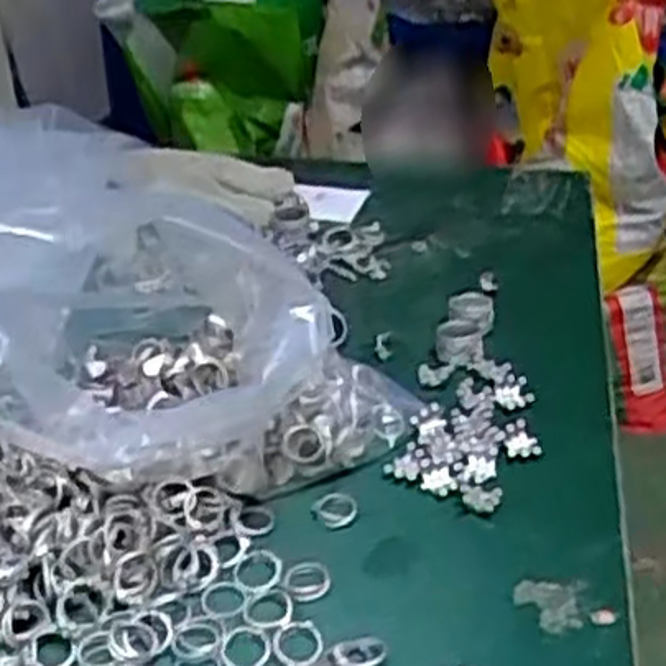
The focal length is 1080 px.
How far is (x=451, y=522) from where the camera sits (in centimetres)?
52.7

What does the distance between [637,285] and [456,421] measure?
3.981 ft

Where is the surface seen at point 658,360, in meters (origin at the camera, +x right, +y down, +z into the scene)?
(0.539, 0.046, 1.759)

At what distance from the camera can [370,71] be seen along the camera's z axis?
5.307ft

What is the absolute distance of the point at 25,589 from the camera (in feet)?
1.549

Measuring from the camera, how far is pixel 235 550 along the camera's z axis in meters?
0.510

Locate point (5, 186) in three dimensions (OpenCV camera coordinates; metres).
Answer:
(-0.221, -0.099, 0.764)

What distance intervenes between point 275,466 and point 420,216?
31.3 cm

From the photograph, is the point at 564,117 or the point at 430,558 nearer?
the point at 430,558

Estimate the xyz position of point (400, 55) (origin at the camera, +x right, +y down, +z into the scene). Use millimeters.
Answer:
(104, -421, 1666)

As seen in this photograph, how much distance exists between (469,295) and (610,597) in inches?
9.86

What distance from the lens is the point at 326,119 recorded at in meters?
1.641

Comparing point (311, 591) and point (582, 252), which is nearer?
point (311, 591)

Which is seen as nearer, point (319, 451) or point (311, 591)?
point (311, 591)

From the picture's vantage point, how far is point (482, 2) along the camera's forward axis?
181.7cm

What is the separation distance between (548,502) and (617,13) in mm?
1153

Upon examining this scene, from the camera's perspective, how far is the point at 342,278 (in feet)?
2.391

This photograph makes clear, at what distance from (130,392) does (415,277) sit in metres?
0.253

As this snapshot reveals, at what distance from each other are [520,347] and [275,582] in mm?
231

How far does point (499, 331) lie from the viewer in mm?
657

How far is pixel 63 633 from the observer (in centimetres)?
46.0

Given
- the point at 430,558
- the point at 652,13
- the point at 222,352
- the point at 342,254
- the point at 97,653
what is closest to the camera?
the point at 97,653

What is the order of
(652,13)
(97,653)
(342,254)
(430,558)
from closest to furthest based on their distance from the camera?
(97,653) < (430,558) < (342,254) < (652,13)
